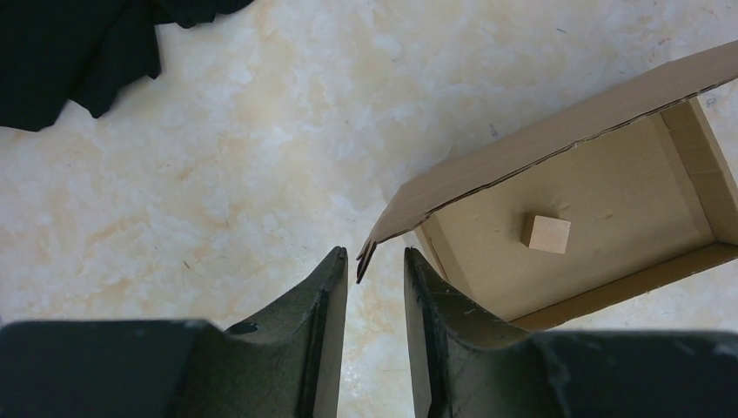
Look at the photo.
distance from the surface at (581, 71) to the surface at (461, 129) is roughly 4 inches
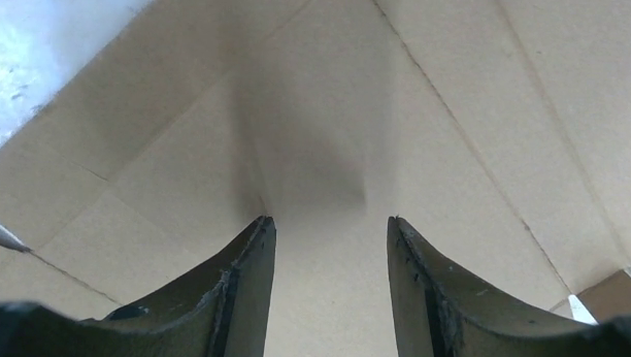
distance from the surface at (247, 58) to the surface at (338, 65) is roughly 1 inch
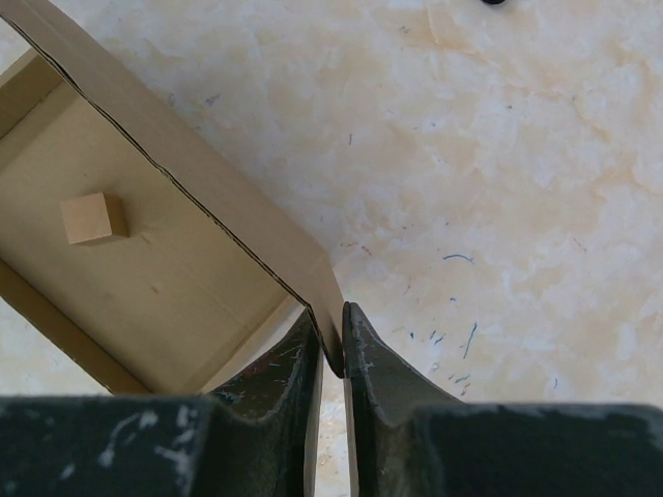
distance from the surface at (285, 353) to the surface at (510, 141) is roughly 10 inches
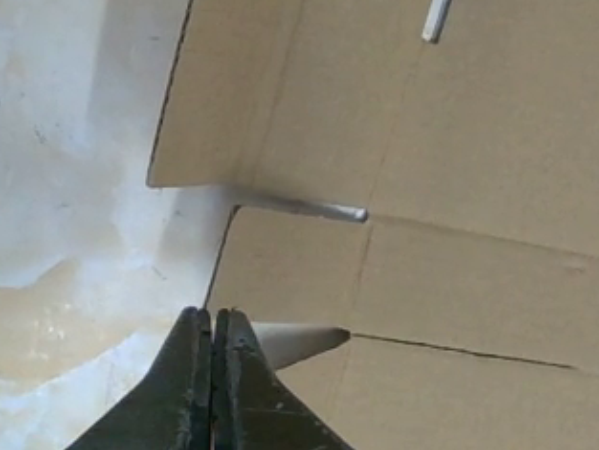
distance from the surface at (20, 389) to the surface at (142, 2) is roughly 4 inches
